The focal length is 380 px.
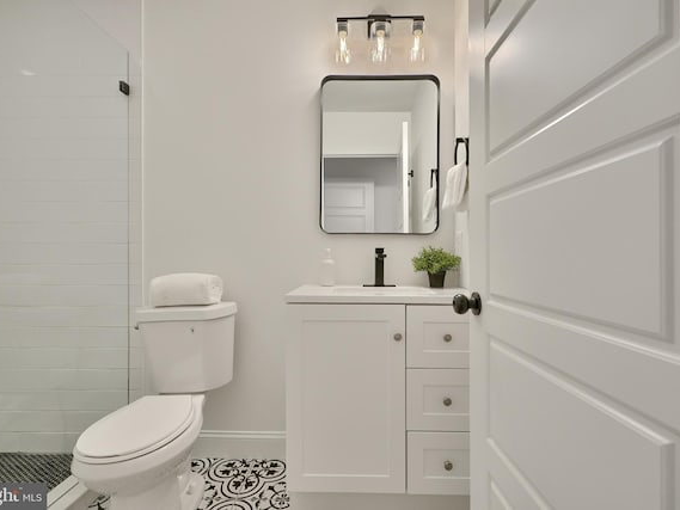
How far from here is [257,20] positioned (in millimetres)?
1982

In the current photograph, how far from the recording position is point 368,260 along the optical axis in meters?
1.98

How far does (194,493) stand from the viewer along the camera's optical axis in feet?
5.25

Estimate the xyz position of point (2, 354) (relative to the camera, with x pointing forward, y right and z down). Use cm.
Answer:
(160, -138, 41)

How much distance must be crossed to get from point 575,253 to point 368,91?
1632 millimetres

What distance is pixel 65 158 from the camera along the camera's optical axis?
5.73 ft

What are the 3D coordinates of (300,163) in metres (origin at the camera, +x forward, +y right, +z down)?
(1.98, -0.20, -0.47)

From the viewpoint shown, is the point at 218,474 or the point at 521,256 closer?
the point at 521,256

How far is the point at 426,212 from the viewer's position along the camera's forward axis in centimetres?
195

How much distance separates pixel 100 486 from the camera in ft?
3.87

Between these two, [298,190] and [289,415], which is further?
[298,190]

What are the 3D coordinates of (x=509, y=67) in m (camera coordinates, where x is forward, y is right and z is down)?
(0.81, 0.36, -0.40)

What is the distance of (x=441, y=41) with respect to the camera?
195 centimetres

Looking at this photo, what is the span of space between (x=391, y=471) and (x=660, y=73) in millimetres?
1451

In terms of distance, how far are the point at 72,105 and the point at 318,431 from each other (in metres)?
1.78

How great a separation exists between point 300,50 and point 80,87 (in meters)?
1.04

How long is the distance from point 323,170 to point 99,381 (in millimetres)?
1470

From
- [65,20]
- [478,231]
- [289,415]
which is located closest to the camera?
[478,231]

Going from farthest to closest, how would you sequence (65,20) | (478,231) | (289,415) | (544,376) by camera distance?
1. (65,20)
2. (289,415)
3. (478,231)
4. (544,376)

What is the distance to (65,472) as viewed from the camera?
161 cm

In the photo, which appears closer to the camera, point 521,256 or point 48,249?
point 521,256

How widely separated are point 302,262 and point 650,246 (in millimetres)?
1637

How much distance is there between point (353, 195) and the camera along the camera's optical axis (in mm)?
1968
